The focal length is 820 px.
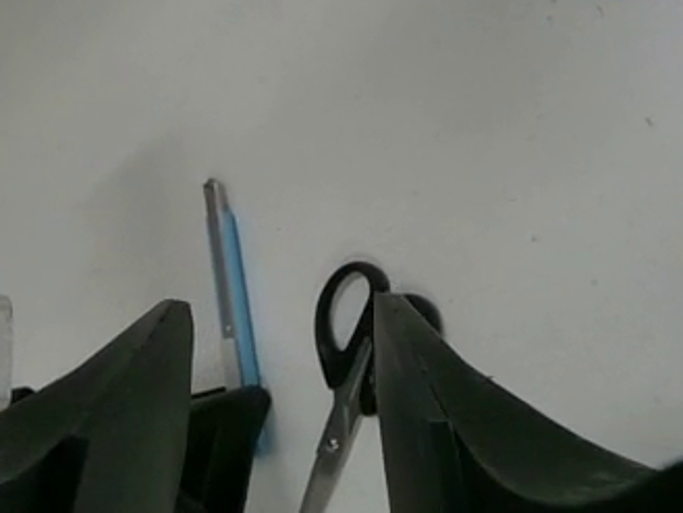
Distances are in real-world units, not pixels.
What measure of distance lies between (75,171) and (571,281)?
1.071ft

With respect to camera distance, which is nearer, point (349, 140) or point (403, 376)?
point (403, 376)

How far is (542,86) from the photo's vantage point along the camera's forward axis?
12.18 inches

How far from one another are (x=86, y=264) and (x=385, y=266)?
8.98 inches

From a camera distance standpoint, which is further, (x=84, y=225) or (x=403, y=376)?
(x=84, y=225)

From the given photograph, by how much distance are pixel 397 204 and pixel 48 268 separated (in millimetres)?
280

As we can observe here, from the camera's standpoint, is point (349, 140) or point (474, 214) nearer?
point (474, 214)

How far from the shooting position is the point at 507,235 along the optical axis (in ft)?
1.062

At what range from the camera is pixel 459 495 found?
66 mm

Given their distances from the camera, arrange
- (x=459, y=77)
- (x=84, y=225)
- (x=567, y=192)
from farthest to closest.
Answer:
(x=84, y=225) > (x=459, y=77) > (x=567, y=192)

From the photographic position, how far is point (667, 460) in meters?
0.292

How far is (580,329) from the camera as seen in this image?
1.011 feet

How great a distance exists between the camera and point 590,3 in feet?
0.970

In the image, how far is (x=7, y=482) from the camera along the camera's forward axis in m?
0.069

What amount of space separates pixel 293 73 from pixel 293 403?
0.159 m

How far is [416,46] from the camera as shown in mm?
343

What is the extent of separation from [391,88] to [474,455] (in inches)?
11.40

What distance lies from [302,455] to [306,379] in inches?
1.48

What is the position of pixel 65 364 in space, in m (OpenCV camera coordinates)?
(-0.178, 0.069, 0.527)

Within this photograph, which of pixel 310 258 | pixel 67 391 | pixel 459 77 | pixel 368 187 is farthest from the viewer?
pixel 310 258

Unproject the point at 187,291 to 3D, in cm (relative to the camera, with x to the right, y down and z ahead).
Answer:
(-8.3, 1.9, 44.5)

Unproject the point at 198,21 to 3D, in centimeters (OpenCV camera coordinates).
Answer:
(-7.6, -12.5, 42.7)

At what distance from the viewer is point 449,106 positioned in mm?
335
